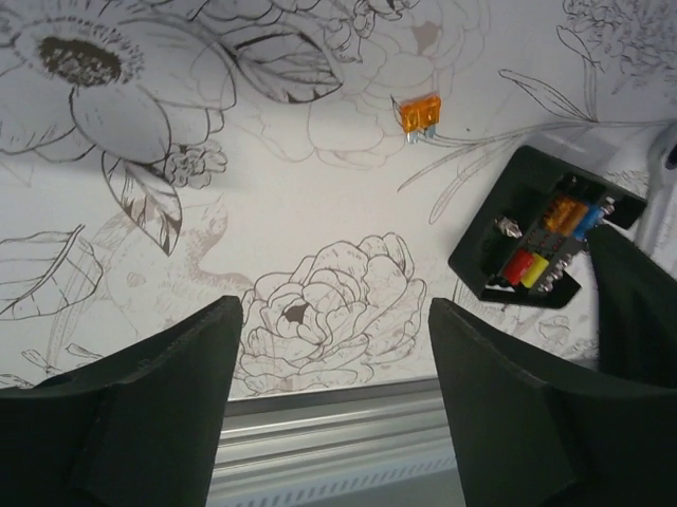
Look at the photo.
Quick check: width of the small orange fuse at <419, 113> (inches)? 0.7
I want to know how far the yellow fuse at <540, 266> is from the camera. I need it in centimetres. 24.0
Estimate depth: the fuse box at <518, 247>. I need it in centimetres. 23.3
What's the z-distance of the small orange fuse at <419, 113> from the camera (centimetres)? 18.9
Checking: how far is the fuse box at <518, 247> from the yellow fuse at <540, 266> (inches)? 0.8
